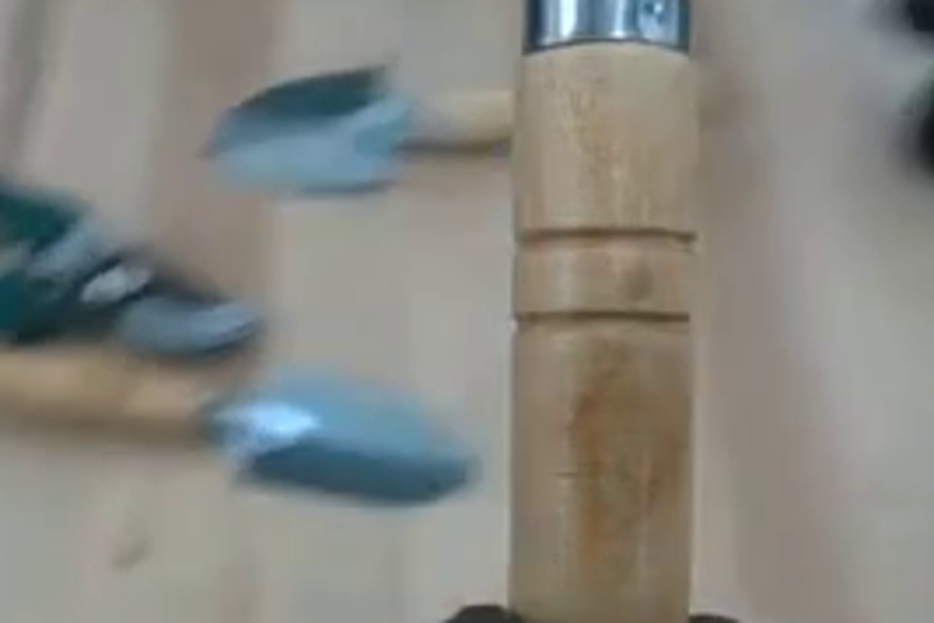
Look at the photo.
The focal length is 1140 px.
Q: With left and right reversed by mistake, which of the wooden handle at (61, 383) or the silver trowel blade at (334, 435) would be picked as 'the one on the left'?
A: the silver trowel blade
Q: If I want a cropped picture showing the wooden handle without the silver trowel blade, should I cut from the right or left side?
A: right
